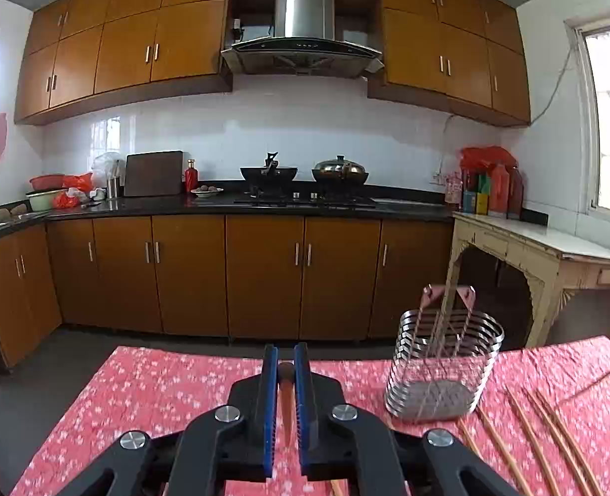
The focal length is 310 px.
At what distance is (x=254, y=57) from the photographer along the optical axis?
1.454m

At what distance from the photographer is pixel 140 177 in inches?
70.57

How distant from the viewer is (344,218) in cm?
145.9

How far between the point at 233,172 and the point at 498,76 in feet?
6.245

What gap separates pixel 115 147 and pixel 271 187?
1.229 m

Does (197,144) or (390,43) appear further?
(197,144)

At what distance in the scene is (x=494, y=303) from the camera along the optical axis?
1185mm

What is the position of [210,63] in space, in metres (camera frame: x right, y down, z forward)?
(-0.489, -1.017, 1.403)

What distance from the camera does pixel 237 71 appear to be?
1.682 metres

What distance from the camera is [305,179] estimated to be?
1.956 meters

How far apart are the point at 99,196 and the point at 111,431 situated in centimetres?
198.7

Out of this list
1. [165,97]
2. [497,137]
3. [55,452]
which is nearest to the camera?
[55,452]

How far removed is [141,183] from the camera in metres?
1.796

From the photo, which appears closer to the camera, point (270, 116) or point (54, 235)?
point (54, 235)

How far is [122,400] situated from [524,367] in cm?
69.1

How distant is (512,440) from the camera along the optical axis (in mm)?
284

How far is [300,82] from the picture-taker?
1.810m

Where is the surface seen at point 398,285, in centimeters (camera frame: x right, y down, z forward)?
(49.6, 19.0, 156.7)

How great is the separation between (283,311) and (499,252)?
3.524 feet

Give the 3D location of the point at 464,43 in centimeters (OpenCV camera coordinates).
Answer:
(102.5, -132.0, 143.8)

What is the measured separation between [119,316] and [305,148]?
1530mm

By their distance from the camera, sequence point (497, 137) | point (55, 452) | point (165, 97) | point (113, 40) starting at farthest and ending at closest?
point (497, 137) > point (165, 97) > point (113, 40) > point (55, 452)

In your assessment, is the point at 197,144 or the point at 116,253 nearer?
the point at 116,253
